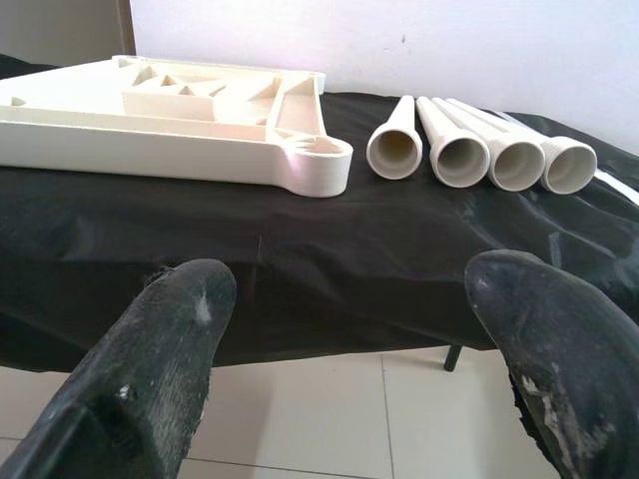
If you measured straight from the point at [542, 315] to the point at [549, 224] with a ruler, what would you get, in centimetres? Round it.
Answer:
27
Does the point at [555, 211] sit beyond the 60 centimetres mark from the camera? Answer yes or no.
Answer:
no
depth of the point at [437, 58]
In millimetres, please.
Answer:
766
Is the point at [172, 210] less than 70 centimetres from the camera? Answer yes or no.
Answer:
yes
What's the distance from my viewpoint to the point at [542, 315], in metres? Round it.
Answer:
0.07
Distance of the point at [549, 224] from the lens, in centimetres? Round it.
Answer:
30
